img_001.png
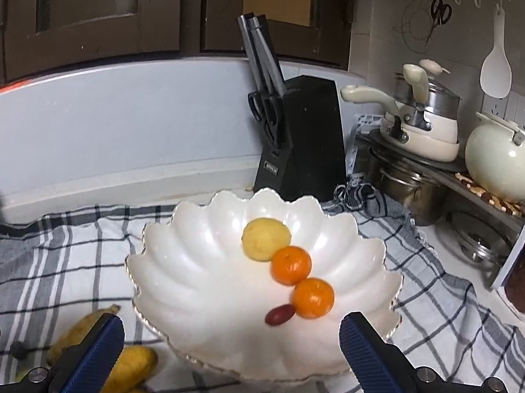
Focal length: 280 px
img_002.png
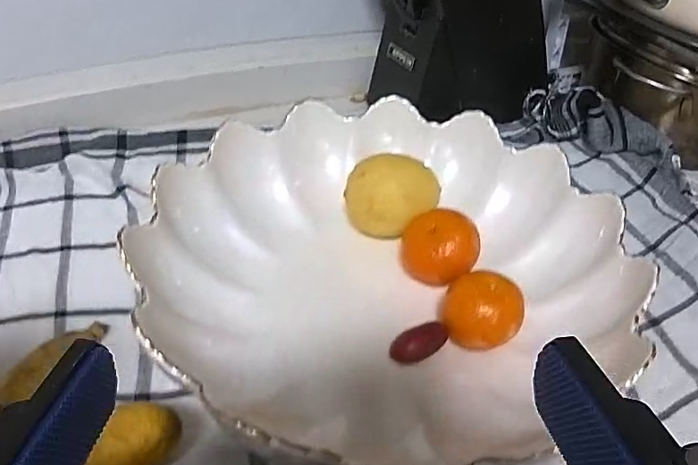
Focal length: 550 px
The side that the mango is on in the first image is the left.
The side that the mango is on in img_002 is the left.
